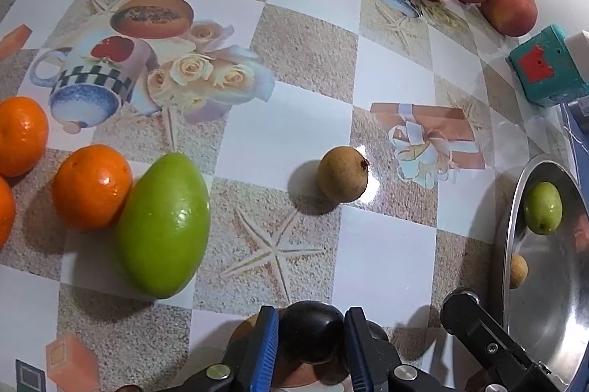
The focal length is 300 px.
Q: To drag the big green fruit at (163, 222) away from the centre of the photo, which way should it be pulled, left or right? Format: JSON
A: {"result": "left"}
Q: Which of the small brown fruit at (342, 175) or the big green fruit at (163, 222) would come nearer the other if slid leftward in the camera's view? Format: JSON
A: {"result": "the small brown fruit"}
